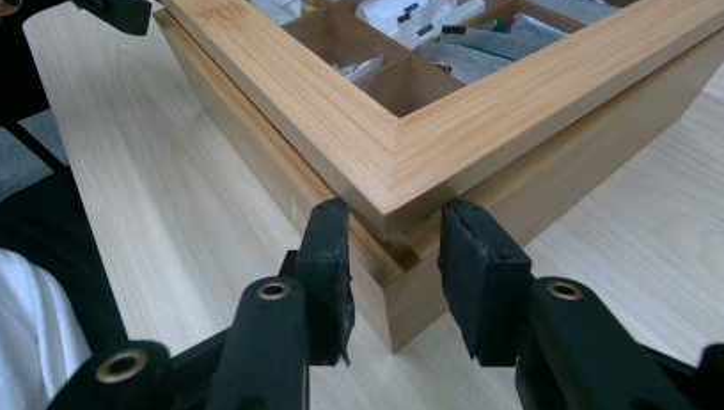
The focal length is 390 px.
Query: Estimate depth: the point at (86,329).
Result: ~25.2 centimetres
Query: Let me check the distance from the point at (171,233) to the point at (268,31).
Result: ~13.3 centimetres
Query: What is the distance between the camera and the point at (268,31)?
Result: ~15.7 centimetres
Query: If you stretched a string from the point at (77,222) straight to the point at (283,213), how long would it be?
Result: ~19.2 centimetres
